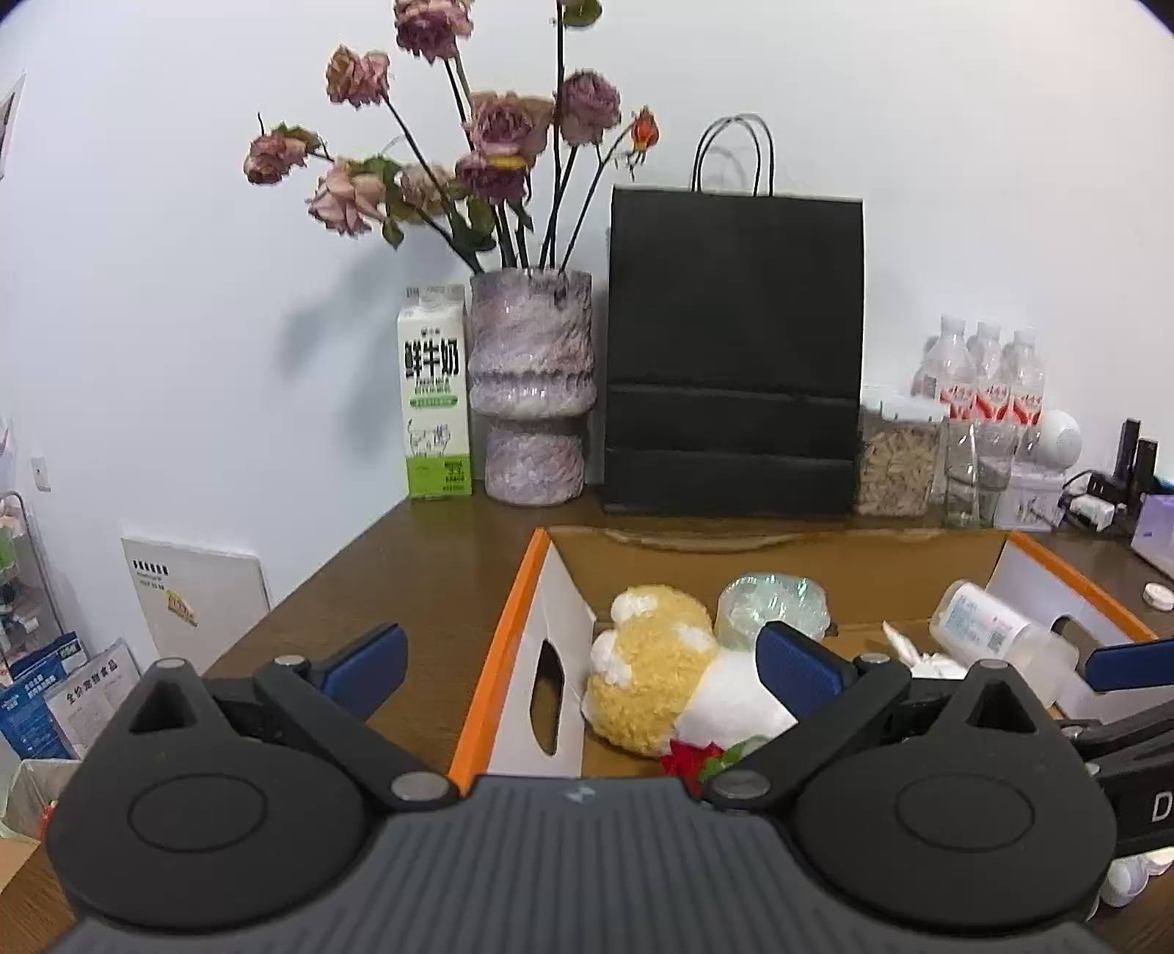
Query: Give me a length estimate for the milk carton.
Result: 23.3 cm
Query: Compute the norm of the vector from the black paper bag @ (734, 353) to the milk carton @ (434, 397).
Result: 31.3 cm
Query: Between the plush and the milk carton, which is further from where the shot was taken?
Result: the milk carton
